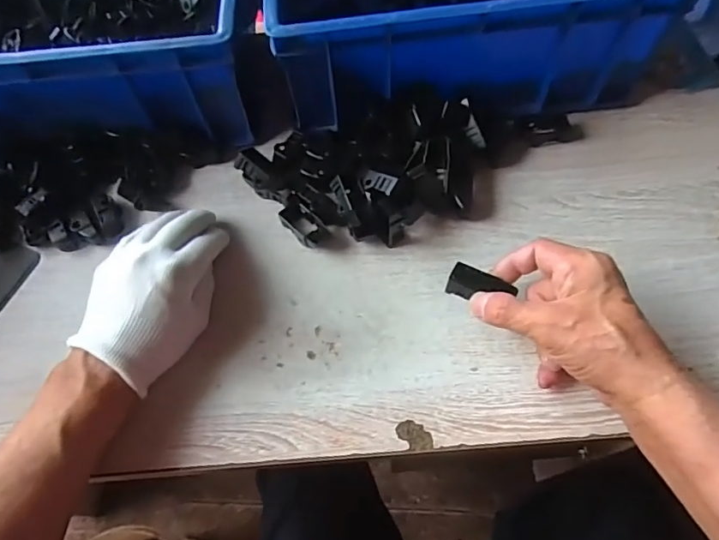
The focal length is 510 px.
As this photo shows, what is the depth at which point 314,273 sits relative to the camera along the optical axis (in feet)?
1.428

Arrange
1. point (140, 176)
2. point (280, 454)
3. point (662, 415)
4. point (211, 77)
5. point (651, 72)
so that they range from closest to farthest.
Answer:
1. point (662, 415)
2. point (280, 454)
3. point (211, 77)
4. point (140, 176)
5. point (651, 72)

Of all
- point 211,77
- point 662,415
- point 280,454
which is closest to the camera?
point 662,415

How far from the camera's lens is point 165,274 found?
1.214 ft

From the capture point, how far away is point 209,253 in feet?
1.360

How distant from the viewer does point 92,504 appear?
3.360 ft

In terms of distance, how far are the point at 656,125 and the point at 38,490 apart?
22.70 inches

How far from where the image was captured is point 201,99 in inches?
17.31

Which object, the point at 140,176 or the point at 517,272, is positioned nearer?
the point at 517,272

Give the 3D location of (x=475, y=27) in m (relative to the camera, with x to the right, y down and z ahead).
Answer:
(0.090, -0.189, 0.399)

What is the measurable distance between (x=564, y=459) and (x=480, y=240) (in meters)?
0.767

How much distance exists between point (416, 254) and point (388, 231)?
3.7cm

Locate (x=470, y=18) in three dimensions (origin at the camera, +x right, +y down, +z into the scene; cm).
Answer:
(8.5, -19.4, 39.4)

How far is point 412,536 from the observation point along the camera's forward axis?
3.288ft

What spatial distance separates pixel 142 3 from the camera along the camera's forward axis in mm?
504

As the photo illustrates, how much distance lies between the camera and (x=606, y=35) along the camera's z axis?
1.421ft

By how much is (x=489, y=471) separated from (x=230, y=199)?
0.835 m

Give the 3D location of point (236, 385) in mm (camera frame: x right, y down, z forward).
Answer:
(-96, 89, 394)

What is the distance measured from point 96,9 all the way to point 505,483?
1032mm

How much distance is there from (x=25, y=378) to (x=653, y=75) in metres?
0.669

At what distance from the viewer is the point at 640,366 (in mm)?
305

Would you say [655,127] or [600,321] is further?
[655,127]

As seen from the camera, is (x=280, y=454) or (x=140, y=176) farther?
(x=140, y=176)
